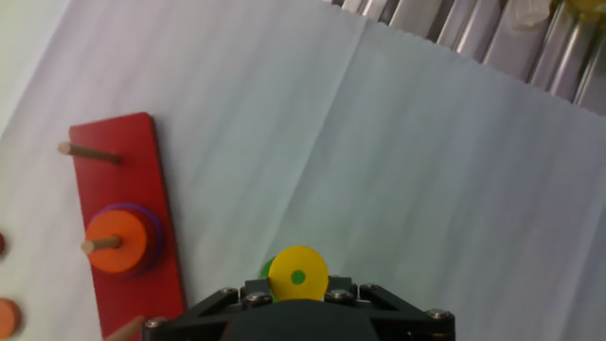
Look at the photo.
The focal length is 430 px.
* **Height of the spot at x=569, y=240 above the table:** 0.0cm
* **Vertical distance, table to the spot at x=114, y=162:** 1.7cm
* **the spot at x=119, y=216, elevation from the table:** 3.9cm
